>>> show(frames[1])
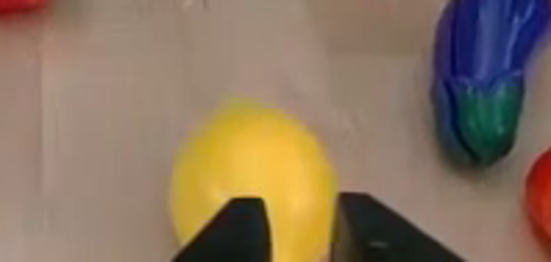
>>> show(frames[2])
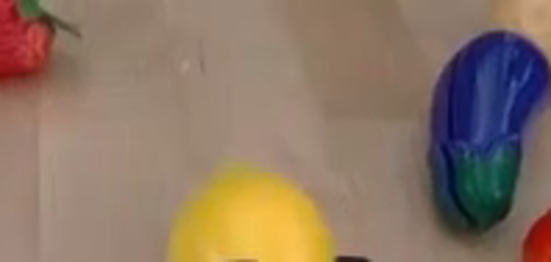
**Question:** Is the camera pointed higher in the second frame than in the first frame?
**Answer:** Yes.

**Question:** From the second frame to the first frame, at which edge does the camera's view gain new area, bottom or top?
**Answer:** Bottom.

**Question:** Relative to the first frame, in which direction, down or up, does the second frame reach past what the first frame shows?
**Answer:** Up.

